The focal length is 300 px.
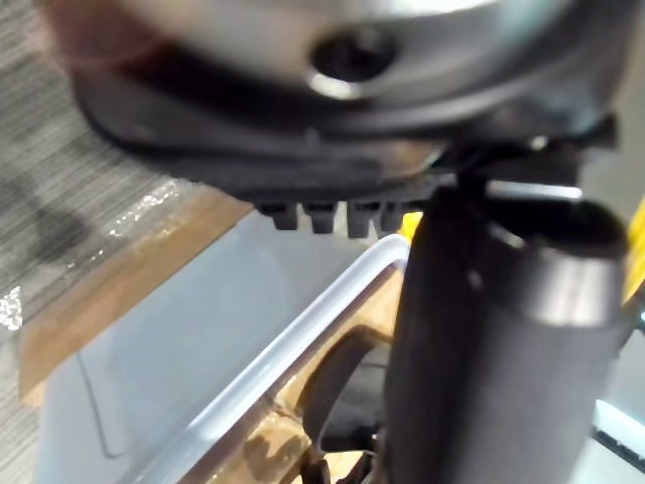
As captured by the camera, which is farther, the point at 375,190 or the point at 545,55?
the point at 375,190

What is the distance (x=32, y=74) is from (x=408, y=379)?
77.0 centimetres

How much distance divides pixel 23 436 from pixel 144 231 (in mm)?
683

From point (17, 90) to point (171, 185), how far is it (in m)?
0.292

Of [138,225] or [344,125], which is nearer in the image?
[344,125]

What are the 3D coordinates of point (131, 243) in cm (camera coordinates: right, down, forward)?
(-44.4, -3.1, 65.7)

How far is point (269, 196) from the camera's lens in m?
0.065

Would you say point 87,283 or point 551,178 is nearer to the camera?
point 551,178

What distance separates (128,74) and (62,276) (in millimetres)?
848

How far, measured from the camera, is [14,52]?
0.469m

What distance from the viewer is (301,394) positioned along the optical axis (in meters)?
0.344

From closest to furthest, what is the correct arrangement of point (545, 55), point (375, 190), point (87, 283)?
point (545, 55) < point (375, 190) < point (87, 283)

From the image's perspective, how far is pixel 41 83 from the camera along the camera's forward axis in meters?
0.514

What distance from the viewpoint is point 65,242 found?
2.100ft

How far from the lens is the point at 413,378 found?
64 mm

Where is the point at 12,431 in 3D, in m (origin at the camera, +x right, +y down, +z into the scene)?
(-0.833, 0.447, 0.748)

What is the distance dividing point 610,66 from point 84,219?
833mm

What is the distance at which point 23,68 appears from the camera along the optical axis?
488 millimetres

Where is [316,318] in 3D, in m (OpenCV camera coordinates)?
(-0.020, 0.064, 0.321)

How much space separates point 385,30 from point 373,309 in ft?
1.109

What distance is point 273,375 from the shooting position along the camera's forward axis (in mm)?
310

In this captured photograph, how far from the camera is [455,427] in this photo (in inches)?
2.18

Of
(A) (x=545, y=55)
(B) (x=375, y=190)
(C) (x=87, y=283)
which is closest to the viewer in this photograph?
(A) (x=545, y=55)
